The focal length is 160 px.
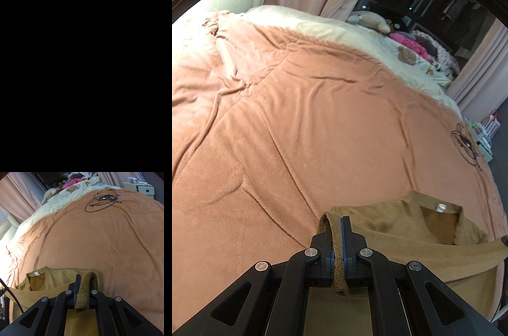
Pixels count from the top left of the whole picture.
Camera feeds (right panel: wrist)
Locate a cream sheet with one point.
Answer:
(335, 31)

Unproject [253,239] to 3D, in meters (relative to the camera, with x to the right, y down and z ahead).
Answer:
(-0.096, 0.077, 0.145)

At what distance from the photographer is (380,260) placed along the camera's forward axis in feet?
0.220

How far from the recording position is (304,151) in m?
0.244

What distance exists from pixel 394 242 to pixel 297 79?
1.415 feet

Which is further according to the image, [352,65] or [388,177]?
[352,65]

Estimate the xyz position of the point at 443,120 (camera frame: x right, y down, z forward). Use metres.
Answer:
(0.491, -0.234, 0.617)

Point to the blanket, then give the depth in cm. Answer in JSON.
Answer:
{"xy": [283, 129], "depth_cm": 25.6}

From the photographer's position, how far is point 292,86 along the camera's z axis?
0.349 meters

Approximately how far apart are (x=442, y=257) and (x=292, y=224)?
0.223m

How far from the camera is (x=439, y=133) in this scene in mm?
520

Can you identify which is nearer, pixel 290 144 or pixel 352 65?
pixel 290 144

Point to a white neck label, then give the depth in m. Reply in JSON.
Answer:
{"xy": [441, 207], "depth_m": 0.275}

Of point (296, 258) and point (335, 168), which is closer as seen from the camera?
point (296, 258)

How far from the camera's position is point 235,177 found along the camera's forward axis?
17.6cm

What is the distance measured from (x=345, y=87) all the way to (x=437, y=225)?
1.403 ft

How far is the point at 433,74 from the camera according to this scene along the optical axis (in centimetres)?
108.6

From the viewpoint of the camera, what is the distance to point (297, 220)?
178 mm

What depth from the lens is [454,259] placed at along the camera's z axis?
0.177 m

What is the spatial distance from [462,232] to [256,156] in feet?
1.368

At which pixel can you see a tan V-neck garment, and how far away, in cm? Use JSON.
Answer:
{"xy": [386, 219], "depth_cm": 21.6}
